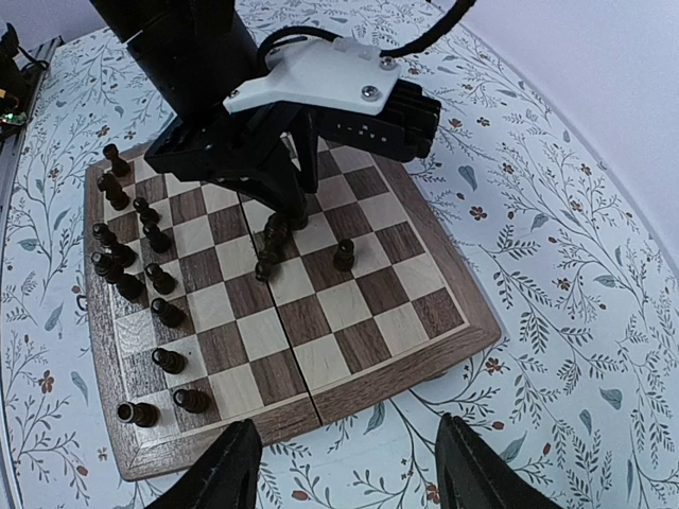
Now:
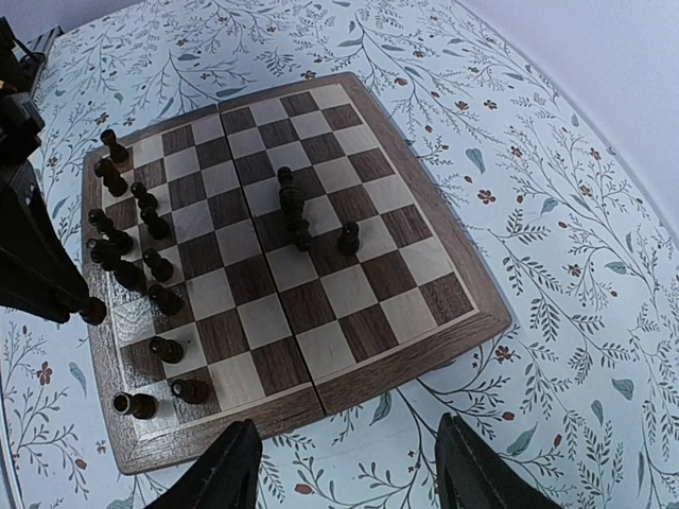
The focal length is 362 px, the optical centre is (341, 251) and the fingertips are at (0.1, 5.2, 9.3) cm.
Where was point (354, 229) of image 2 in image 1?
[349, 245]
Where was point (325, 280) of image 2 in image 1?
[321, 295]
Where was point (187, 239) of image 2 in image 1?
[188, 253]
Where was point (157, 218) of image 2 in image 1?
[159, 233]
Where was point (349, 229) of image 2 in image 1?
[345, 246]
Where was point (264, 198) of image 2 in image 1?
[263, 215]
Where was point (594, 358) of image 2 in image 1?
[583, 370]
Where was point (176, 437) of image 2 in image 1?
[177, 445]
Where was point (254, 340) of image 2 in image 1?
[253, 352]
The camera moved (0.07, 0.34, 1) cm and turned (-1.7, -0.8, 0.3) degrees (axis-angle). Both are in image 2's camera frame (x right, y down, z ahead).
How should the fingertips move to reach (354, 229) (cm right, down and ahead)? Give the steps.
Same point in image 1: (349, 245)
Lens distortion: small
With the camera's turn undone = (349, 245) rotated by (1.7, 0.8, -0.3) degrees = (354, 234)
Parallax in y = 234 − 229 = 5 px, too small to triangulate
Estimated depth ≈ 23.5 cm
Right of the camera = (x − centre x) × depth ÷ focal length = (354 − 341) × 23.5 ÷ 362 = 0.8 cm
Down from the camera = (y − centre y) × depth ÷ focal length = (229 − 251) × 23.5 ÷ 362 = -1.4 cm
From the fingertips = (right, down, depth) − fingertips = (0.8, -1.4, 23.5) − (0.1, 5.2, 9.3) = (0.7, -6.6, 14.2) cm
Between the fingers? no
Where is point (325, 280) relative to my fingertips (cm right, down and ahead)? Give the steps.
Same point in image 1: (321, 295)
Lens distortion: small
With the camera's turn undone = (321, 295) rotated by (1.7, 0.8, -0.3) degrees = (326, 284)
Parallax in y = 284 − 280 = 4 px, too small to triangulate
Estimated depth ≈ 23.8 cm
Right of the camera = (x − centre x) × depth ÷ focal length = (325 − 341) × 23.8 ÷ 362 = -1.1 cm
Down from the camera = (y − centre y) × depth ÷ focal length = (280 − 251) × 23.8 ÷ 362 = 1.9 cm
From the fingertips = (right, down, depth) − fingertips = (-1.1, 1.9, 23.8) − (0.1, 5.2, 9.3) = (-1.2, -3.3, 14.5) cm
Between the fingers? no
